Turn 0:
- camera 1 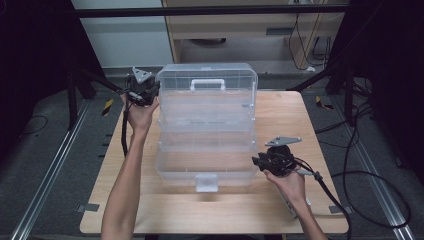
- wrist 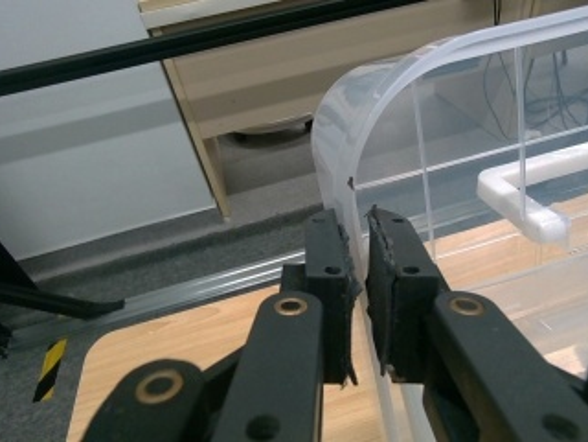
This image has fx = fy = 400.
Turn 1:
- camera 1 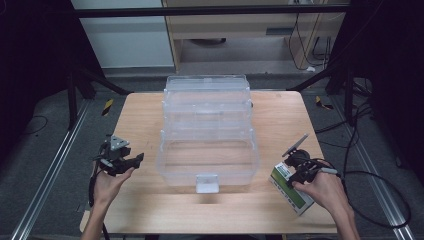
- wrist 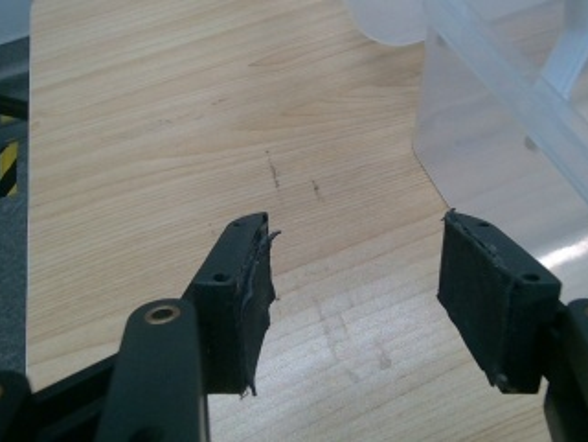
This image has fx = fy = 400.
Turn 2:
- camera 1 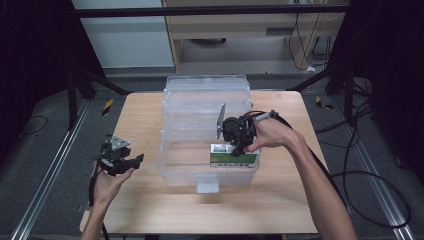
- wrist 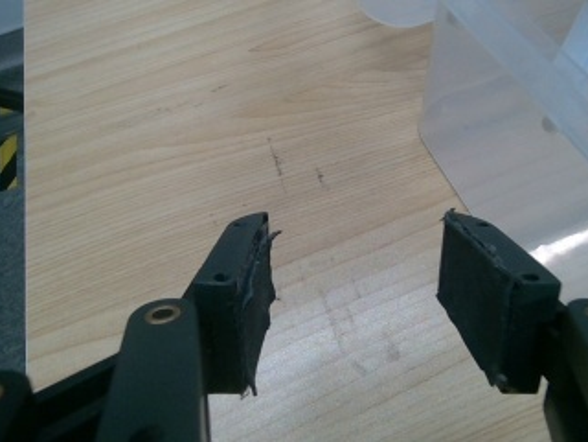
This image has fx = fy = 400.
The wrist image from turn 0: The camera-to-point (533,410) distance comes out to 4.9 centimetres.
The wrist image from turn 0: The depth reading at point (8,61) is 105.1 centimetres.
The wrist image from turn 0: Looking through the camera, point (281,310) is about 7.0 centimetres away.
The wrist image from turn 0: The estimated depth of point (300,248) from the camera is 132.7 centimetres.
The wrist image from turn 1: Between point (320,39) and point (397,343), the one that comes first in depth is point (397,343).
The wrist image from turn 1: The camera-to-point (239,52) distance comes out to 29.8 centimetres.
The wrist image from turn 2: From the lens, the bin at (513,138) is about 14.9 centimetres away.
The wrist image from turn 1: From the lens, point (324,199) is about 22.8 centimetres away.
